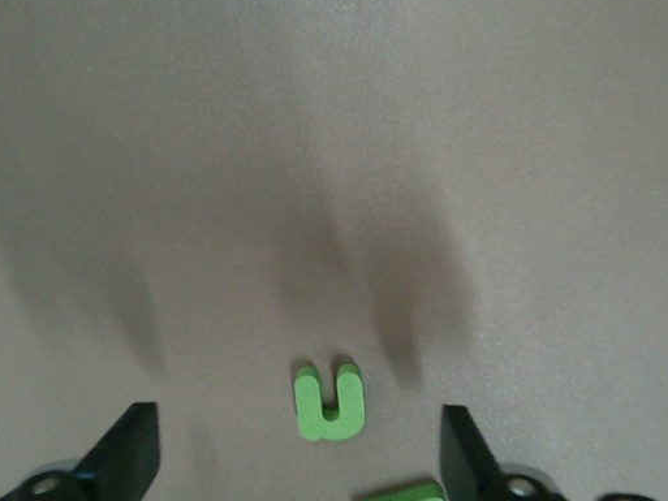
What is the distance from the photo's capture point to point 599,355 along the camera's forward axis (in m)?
0.17

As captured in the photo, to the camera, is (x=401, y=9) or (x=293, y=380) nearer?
(x=401, y=9)

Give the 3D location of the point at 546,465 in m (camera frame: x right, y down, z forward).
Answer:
(0.075, 0.076, 0.178)

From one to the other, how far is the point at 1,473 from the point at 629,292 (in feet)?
0.78

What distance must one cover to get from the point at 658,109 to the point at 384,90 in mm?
86

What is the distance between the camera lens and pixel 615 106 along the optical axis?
0.521 feet

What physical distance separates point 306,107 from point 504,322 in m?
0.10

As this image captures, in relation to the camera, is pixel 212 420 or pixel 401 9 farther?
pixel 212 420

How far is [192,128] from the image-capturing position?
16.7cm

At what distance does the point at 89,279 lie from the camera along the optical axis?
0.18m

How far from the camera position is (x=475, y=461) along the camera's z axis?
0.12 metres

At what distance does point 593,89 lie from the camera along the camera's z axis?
0.519 feet

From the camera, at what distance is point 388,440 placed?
0.18 metres

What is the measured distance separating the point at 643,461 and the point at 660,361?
0.04 meters

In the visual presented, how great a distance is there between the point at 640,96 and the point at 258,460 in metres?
0.18

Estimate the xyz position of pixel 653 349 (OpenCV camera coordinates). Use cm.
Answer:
(10.8, 3.3, 17.0)

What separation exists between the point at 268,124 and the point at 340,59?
1.22 inches

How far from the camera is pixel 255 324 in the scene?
176mm

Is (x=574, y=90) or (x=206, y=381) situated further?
(x=206, y=381)

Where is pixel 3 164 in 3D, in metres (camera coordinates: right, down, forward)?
(-0.114, -0.030, 0.171)

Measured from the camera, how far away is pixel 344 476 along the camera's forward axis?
0.600 feet
